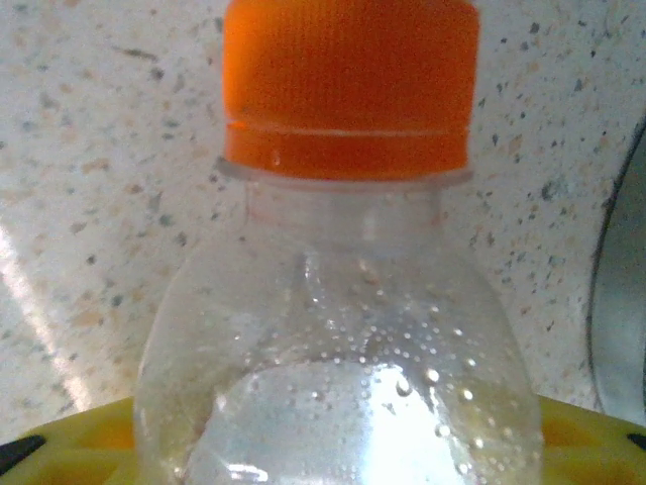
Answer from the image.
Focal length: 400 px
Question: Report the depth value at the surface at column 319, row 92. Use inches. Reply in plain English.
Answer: From the viewpoint of this photo, the surface at column 319, row 92 is 3.2 inches away.

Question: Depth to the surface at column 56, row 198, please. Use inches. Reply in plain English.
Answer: The estimated depth of the surface at column 56, row 198 from the camera is 3.0 inches.

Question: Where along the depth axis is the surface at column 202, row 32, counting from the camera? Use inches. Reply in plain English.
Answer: The camera sees the surface at column 202, row 32 at a depth of 2.9 inches.

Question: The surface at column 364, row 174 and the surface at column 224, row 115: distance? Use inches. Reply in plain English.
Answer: In the real scene, the surface at column 364, row 174 and the surface at column 224, row 115 are separated by 1.3 inches, point to point.

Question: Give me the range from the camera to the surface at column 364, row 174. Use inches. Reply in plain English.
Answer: The distance from the camera to the surface at column 364, row 174 is 3.5 inches.

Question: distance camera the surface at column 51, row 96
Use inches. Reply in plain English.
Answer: The distance between the lens and the surface at column 51, row 96 is 2.8 inches.

